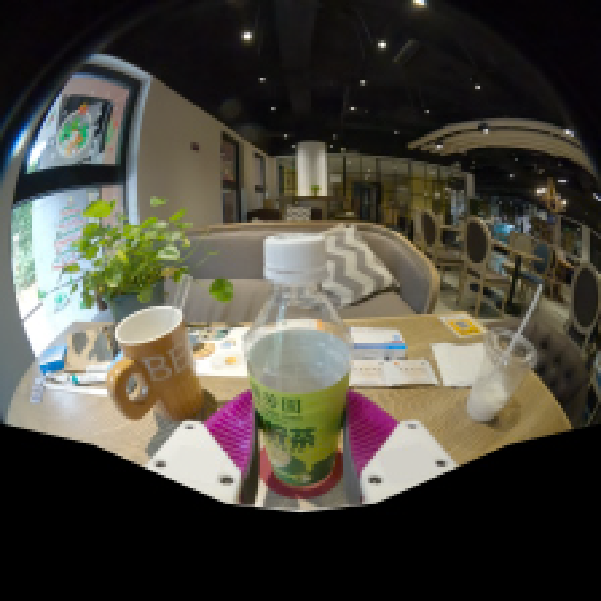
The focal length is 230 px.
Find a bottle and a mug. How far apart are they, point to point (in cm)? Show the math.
Bottle: at (296, 350), depth: about 9.1 cm
Mug: at (154, 342), depth: about 18.9 cm
Gap across the image: about 14.0 cm
Depth gap = 18.9 - 9.1 = 9.8 cm
Total distance = sqrt(gap across the image^2 + depth gap^2) = sqrt(14.0^2 + 9.8^2) = 17.1 cm
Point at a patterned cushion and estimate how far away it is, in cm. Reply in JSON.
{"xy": [355, 275], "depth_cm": 108.9}
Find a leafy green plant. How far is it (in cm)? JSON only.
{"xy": [124, 258], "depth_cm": 29.1}
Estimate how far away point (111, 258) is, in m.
0.291
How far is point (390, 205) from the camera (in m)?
5.361
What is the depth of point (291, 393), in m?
0.092
